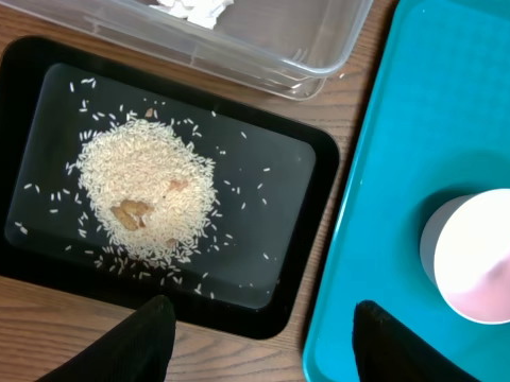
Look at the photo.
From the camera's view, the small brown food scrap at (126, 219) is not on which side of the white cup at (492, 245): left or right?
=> Right.
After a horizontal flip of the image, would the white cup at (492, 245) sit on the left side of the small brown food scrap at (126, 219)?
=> Yes.
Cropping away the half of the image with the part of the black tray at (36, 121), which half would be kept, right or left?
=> Right.
